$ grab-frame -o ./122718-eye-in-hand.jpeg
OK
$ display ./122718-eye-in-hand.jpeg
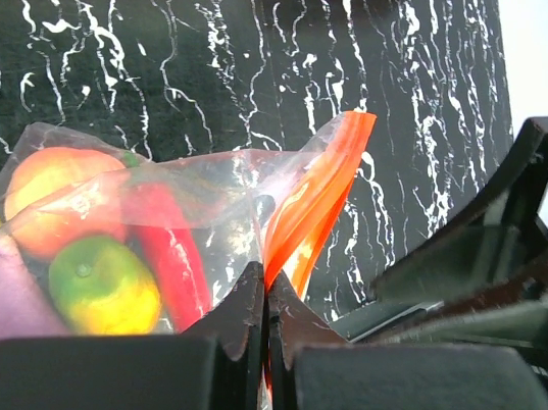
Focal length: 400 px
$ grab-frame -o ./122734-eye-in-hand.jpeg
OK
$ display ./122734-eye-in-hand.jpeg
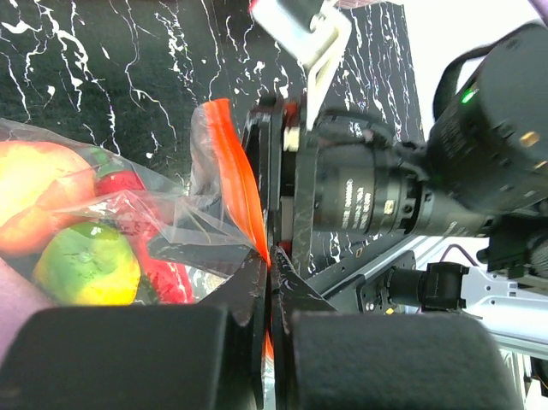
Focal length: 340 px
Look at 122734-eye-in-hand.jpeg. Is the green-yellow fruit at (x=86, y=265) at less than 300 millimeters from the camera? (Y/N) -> Y
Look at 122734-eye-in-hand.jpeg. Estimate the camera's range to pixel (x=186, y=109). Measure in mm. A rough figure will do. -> 345 millimeters
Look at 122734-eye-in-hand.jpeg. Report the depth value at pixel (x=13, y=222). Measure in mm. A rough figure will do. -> 184 millimeters
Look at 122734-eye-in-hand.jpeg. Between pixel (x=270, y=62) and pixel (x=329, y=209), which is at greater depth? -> pixel (x=270, y=62)
